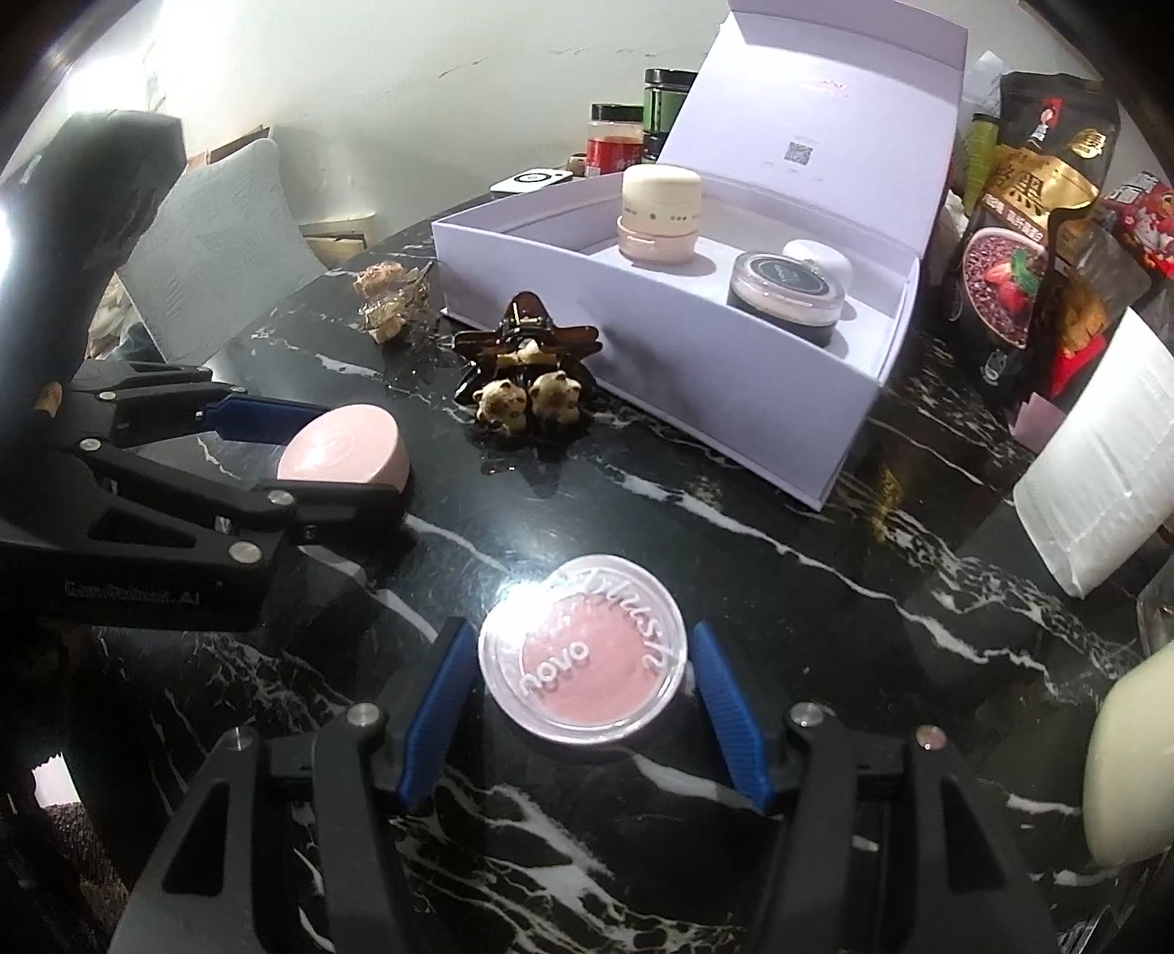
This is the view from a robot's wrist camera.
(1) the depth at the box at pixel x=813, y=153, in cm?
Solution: about 22.4 centimetres
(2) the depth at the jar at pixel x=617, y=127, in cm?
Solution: about 34.7 centimetres
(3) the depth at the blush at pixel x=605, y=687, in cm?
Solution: about 10.8 centimetres
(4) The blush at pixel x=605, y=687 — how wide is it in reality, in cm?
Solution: about 3.3 centimetres
